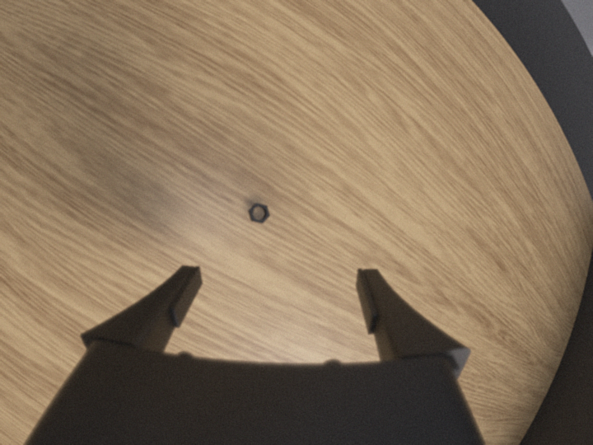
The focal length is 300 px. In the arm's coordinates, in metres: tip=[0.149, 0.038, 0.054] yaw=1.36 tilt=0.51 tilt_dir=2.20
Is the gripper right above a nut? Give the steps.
Nut: pixel (265, 211)
Where the gripper would land: (257, 263)
Offset right in the image ~ 0.003 m
Offset up in the image ~ 0.027 m
Image right, in the arm's axes = (cos(yaw), sin(yaw)) = (cos(1.36), sin(1.36)) = (0.209, 0.978)
Image up, in the arm's axes = (-sin(yaw), cos(yaw)) = (-0.978, 0.209)
Move = offset right * image right + offset up * image up = 0.003 * (0.209, 0.978) + 0.027 * (-0.978, 0.209) = (-0.026, 0.009) m
Target = tip + move = (0.149, 0.038) + (-0.026, 0.009) = (0.123, 0.047) m
Length of the move = sqrt((-0.026)**2 + 0.009**2) = 0.028 m
Lined up (within 0.02 m)? 0.028 >= 0.02, so no
